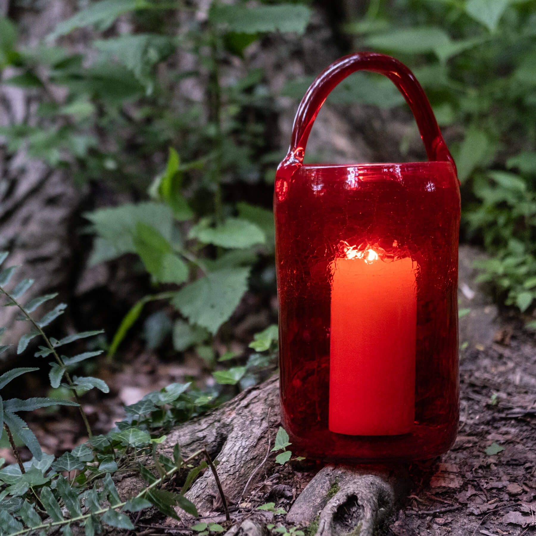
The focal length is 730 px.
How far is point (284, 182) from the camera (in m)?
0.621
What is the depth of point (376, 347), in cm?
60.3
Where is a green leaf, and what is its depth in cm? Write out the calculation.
Pixel: (261, 18)
Endpoints: (208, 16), (308, 19)
Apparent span = sqrt((308 - 208)^2 + (19 - 16)^2) = 100 px
Physical span ≈ 12.7 cm
Depth = focal length * physical span / apparent span = 730 * 12.7 / 100 = 92.7 cm
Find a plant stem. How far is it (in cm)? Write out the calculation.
Pixel: (217, 483)
Endpoints: (205, 447), (230, 520)
Apparent span = sqrt((230 - 205)^2 + (520 - 447)^2) = 77 px
Physical span ≈ 6.2 cm
Depth = focal length * physical span / apparent span = 730 * 6.2 / 77 = 58.8 cm
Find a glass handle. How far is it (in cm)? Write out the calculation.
Pixel: (340, 74)
Endpoints: (297, 111), (427, 100)
Apparent span = sqrt((427 - 297)^2 + (111 - 100)^2) = 130 px
Physical span ≈ 11.3 cm
Depth = focal length * physical span / apparent span = 730 * 11.3 / 130 = 63.5 cm
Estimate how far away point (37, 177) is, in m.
1.263
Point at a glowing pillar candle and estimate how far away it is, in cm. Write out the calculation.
Pixel: (372, 345)
Endpoints: (370, 434), (373, 251)
Apparent span = sqrt((373 - 370)^2 + (434 - 251)^2) = 183 px
Physical span ≈ 15.2 cm
Depth = focal length * physical span / apparent span = 730 * 15.2 / 183 = 60.6 cm
